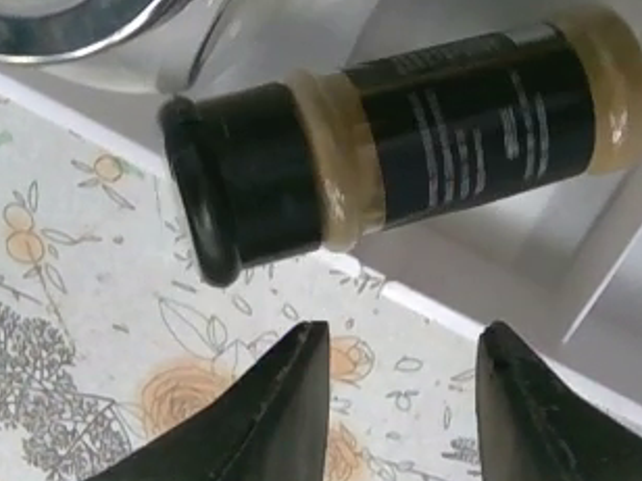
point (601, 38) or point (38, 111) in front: Point (601, 38).
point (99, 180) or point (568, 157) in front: Point (568, 157).
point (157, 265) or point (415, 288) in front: Point (415, 288).
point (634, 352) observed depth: 25 cm.
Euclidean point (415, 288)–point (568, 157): 6 cm.
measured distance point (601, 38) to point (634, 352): 11 cm.
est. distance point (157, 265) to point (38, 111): 6 cm.
